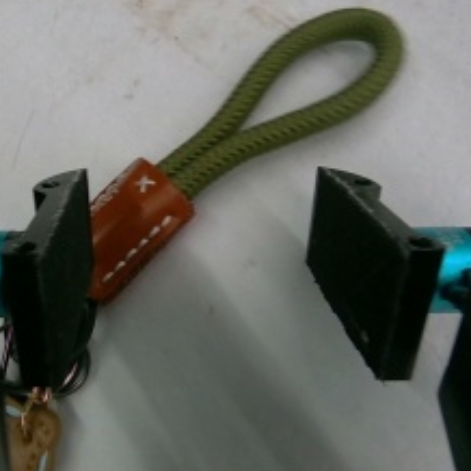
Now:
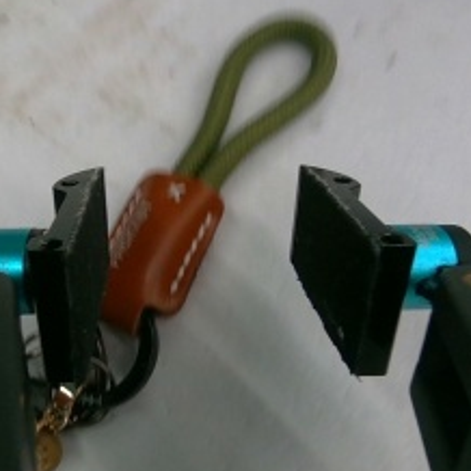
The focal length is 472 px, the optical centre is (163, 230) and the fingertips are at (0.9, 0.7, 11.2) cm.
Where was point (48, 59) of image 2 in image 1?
out of view
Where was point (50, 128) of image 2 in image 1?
[194, 45]
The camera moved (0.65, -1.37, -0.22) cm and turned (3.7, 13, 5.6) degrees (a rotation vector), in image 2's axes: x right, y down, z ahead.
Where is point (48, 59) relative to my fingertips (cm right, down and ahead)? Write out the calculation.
Same point in image 1: out of view, so can't triangulate
Estimated depth ~ 14.8 cm
Right of the camera = (x - centre x) * depth / focal length = (48 - 163) * 14.8 / 472 = -3.6 cm
Down from the camera = (y - centre y) * depth / focal length = (59 - 230) * 14.8 / 472 = -5.4 cm
From the fingertips = (right, down, depth) - fingertips = (-3.6, -5.4, 14.8) - (0.9, 0.7, 11.2) = (-4.5, -6.1, 3.6) cm
Between the fingers? no
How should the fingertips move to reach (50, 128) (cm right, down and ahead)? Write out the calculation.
Same point in image 1: (194, 45)
Lens distortion: small
Corrected for the turn = (194, 45) rotated by (-3.7, -13, -5.6) degrees = (70, 80)
Shift in y = 80 - 128 = -48 px
Pixels from centre = 80 - 230 = -150 px
Depth = (focal length * move down - pixels from centre * move ahead) / shift = (472 * (-1.37) - (-150) * (-0.22)) / (-48) = (-646.64 - 33) / (-48) = -679.64 / (-48) = 14.2 cm
Right of the camera = (x - centre x) * depth / focal length = (50 - 163) * 14.2 / 472 = -3.4 cm
Down from the camera = (y - centre y) * depth / focal length = (128 - 230) * 14.2 / 472 = -3.1 cm
From the fingertips = (right, down, depth) - fingertips = (-3.4, -3.1, 14.2) - (0.9, 0.7, 11.2) = (-4.3, -3.8, 3.0) cm
Between the fingers? no
